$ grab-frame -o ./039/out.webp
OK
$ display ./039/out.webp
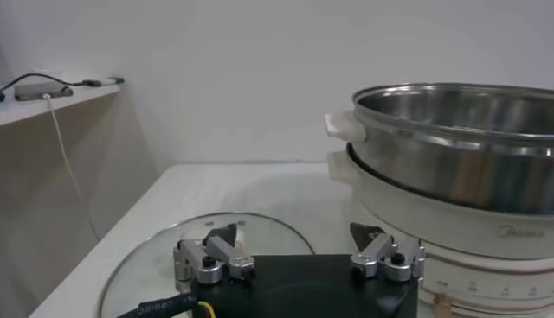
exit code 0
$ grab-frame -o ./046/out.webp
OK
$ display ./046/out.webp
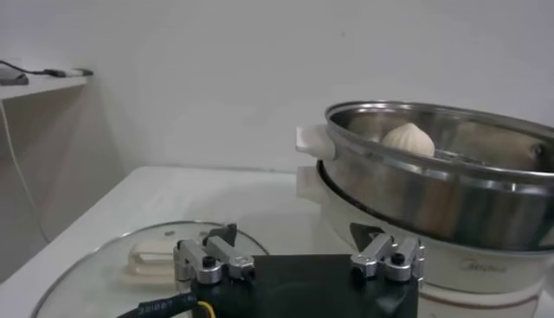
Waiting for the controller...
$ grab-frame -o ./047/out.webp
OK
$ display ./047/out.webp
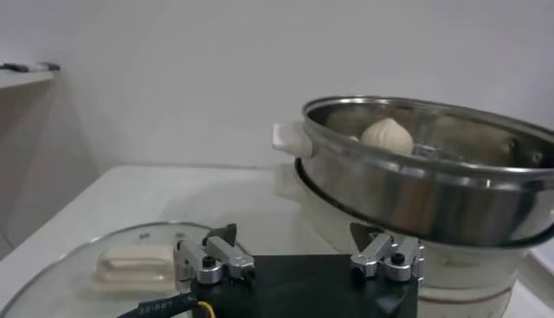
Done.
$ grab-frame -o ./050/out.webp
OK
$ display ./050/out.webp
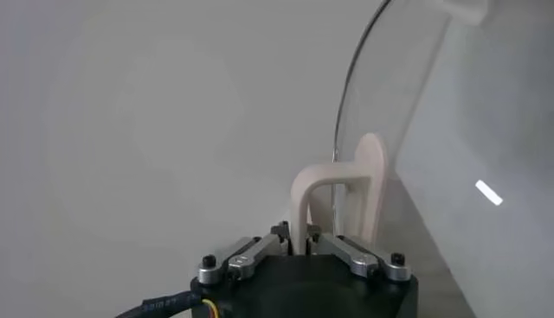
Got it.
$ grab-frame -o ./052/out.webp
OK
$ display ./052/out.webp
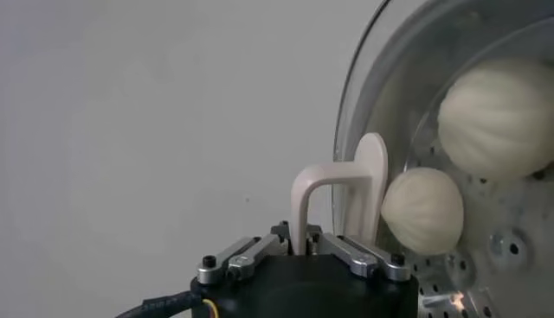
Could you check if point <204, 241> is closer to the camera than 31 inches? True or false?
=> true
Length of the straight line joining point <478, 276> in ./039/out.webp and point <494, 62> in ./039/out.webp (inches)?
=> Measured point to point, point <478, 276> in ./039/out.webp and point <494, 62> in ./039/out.webp are 20.9 inches apart.
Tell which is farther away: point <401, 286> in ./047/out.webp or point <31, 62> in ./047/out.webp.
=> Checking point <401, 286> in ./047/out.webp against point <31, 62> in ./047/out.webp, the farther from the camera turns out to be point <31, 62> in ./047/out.webp.
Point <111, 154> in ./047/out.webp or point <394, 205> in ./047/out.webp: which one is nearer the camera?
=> Between point <111, 154> in ./047/out.webp and point <394, 205> in ./047/out.webp, the lens is nearest to point <394, 205> in ./047/out.webp.
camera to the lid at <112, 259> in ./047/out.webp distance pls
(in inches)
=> Relative to the camera, the lid at <112, 259> in ./047/out.webp sits at a depth of 12.7 inches.
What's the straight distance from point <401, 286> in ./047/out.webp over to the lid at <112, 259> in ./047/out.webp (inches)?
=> Straight-line distance, point <401, 286> in ./047/out.webp to the lid at <112, 259> in ./047/out.webp: 12.3 inches.
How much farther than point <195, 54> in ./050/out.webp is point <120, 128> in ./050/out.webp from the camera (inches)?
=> Point <120, 128> in ./050/out.webp sits deeper in the scene than point <195, 54> in ./050/out.webp, by 3.3 inches.
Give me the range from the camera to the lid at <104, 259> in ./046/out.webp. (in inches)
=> The lid at <104, 259> in ./046/out.webp appears at a camera distance of 15.9 inches.
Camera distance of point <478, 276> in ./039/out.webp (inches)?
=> The distance between the camera and point <478, 276> in ./039/out.webp comes out to 11.5 inches.
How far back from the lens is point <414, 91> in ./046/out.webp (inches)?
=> In camera coordinates, point <414, 91> in ./046/out.webp has a depth of 24.7 inches.
